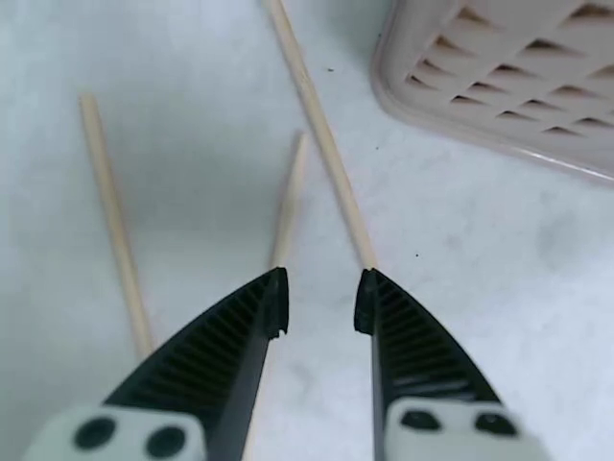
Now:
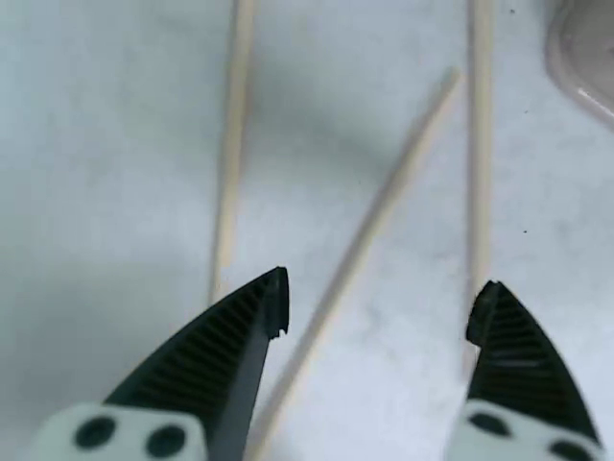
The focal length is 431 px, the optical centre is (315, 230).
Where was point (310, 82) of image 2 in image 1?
[175, 180]
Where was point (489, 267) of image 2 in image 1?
hidden
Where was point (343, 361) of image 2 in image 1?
[286, 432]
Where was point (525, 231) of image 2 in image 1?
[417, 255]
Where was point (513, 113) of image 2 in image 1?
[365, 153]
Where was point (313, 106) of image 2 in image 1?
[184, 199]
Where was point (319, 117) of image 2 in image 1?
[193, 207]
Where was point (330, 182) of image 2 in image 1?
[220, 262]
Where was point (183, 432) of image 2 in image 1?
on the gripper
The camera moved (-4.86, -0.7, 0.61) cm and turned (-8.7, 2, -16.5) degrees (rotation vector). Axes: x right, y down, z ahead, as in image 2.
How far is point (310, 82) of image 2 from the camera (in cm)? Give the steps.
In image 1: (175, 180)
Lens distortion: small
With the camera's turn undone = (175, 180) rotated by (8.7, -2, 16.5) degrees = (184, 69)
Shift in x = 184 - 310 = -126 px
Pixels from centre = 184 - 315 = -131 px
Depth = (focal length * move right - pixels from centre * move ahead) / shift = (431 * (-4.86) - (-131) * 0.61) / (-126) = (-2094.66 - (-79.91)) / (-126) = -2014.75 / (-126) = 16.0 cm
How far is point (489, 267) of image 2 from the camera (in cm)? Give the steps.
In image 1: hidden, so can't triangulate
Depth ~ 17.4 cm
